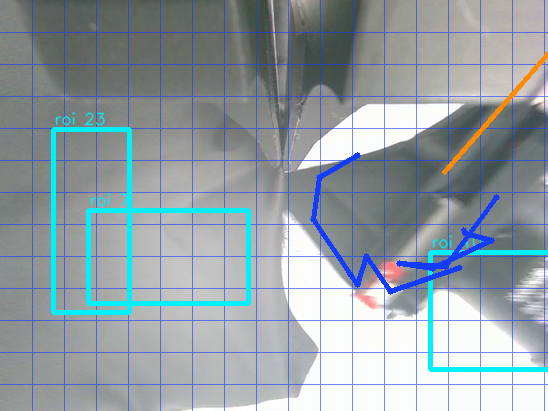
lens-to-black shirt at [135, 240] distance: 0.172 metres
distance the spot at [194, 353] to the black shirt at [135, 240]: 0.070 metres
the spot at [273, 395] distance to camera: 0.196 metres
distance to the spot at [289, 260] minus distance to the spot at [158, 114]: 0.029 metres
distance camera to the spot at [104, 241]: 0.167 metres
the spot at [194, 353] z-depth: 0.183 metres
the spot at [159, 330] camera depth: 0.177 metres
